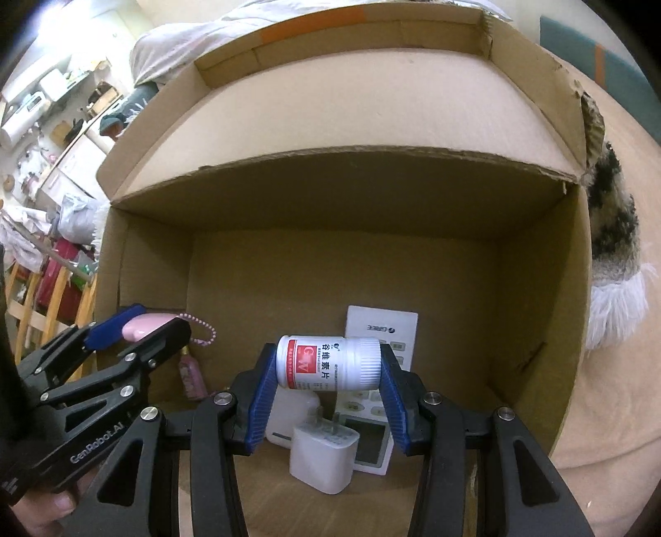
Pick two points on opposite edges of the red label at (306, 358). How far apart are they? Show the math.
Physical size ≈ 1.2 cm
Edges: (306, 373), (307, 345)
Size in pixels = sqrt((307 - 306)^2 + (373 - 345)^2) = 28 px
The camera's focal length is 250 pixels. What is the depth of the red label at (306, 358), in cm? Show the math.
Distance = focal length * physical size / size in pixels = 250 * 1.2 / 28 = 10.7 cm
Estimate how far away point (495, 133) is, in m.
0.065
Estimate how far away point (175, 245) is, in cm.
20.8
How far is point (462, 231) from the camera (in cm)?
13.7
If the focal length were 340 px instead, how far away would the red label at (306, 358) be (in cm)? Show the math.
Distance = focal length * physical size / size in pixels = 340 * 1.2 / 28 = 14.6 cm
